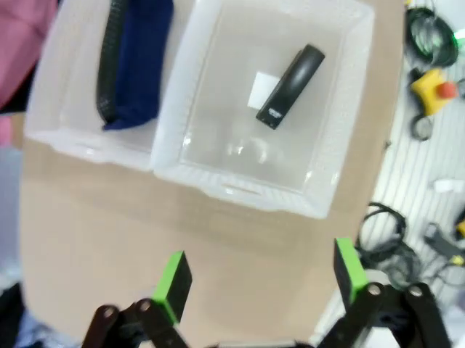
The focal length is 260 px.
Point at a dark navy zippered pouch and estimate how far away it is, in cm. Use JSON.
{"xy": [139, 58], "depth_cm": 29.8}
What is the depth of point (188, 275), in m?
0.134
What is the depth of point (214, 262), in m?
0.390
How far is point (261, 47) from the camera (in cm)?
34.1
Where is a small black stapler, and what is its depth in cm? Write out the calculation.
Position in the image: (290, 86)
Edge pixels: (280, 79), (301, 93)
Apparent size = √((301 − 280)² + (93 − 79)²) = 25 px
Real size ≈ 3.1 cm
Depth = focal length × real size / apparent size = 260 × 3.1 / 25 = 32.2 cm
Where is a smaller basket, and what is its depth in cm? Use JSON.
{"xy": [58, 86], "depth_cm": 32.4}
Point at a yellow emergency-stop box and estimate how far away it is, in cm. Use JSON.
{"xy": [433, 90], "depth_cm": 41.6}
